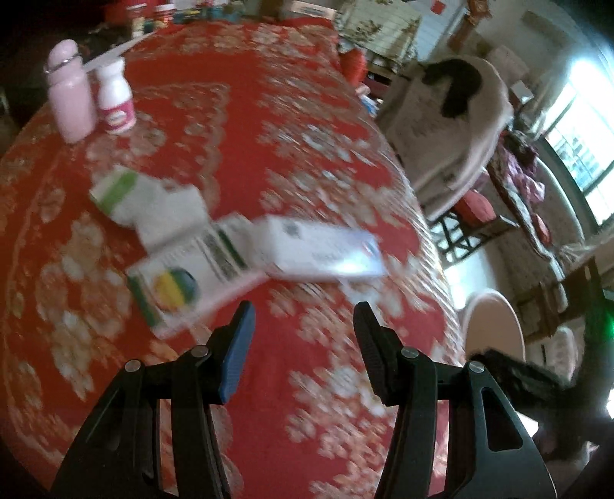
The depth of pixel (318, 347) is 180 mm.
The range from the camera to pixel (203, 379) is 66 mm.
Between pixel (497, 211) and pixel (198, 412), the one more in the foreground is pixel (198, 412).
